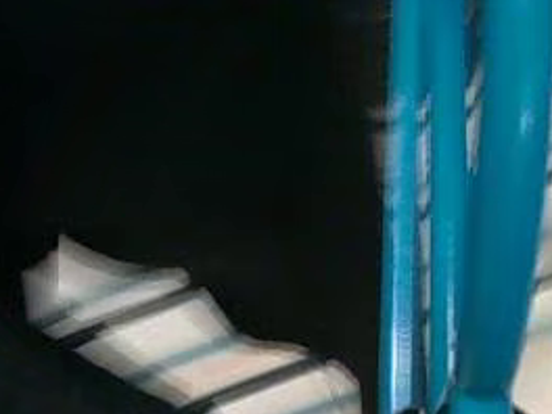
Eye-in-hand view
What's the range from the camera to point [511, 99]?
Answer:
That's 6.1 centimetres.
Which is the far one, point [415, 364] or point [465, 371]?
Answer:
Point [415, 364], I'd say.
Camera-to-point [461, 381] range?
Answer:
7.2 centimetres or so.
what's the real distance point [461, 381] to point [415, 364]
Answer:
Just about 4.0 centimetres.
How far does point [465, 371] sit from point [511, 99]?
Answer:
The distance is about 2.4 centimetres.
